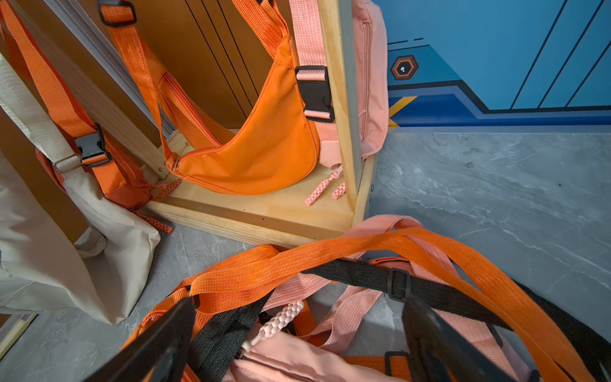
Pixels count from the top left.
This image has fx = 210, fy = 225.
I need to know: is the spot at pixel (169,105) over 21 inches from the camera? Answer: No
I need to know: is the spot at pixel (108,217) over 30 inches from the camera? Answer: No
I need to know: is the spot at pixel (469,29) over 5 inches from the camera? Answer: Yes
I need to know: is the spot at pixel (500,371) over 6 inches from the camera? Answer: No
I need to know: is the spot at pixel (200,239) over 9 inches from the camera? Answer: Yes
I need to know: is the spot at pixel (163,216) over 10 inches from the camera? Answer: Yes
